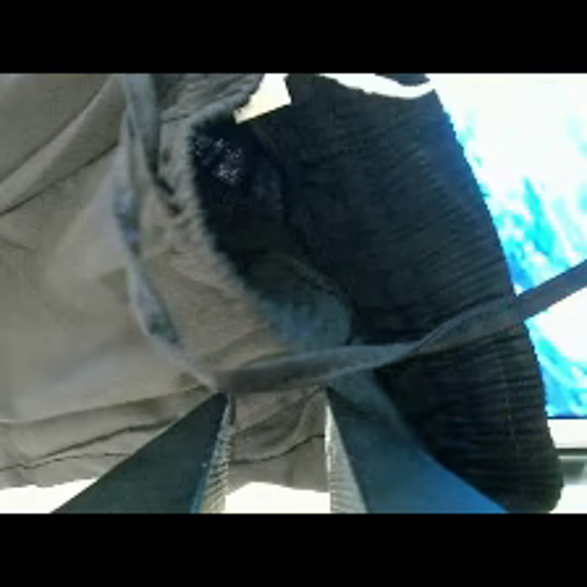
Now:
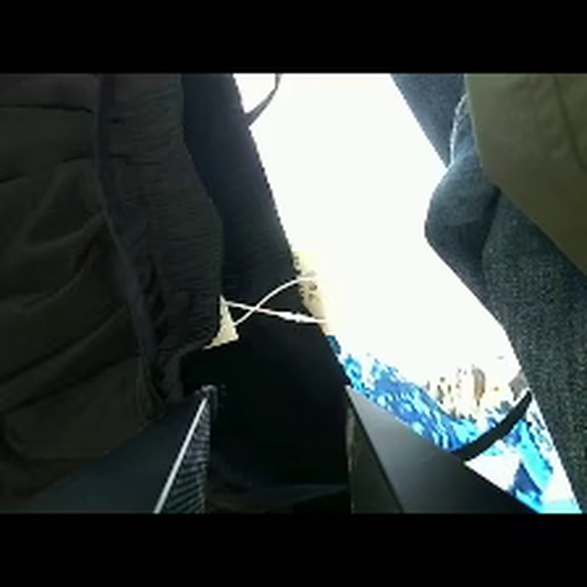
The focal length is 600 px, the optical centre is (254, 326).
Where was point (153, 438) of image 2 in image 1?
on the gripper
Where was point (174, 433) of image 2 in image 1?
on the gripper
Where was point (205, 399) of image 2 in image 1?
on the gripper
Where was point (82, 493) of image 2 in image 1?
on the gripper
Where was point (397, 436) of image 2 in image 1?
on the gripper
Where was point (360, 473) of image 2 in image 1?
on the gripper
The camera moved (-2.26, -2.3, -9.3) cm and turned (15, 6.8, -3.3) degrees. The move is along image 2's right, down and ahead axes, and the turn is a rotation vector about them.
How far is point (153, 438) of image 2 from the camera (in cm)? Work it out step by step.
In image 1: it moves with the camera, so can't triangulate
Estimated depth ~ 12.9 cm
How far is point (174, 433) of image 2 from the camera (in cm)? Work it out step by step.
In image 1: it moves with the camera, so can't triangulate
Estimated depth ~ 13.3 cm
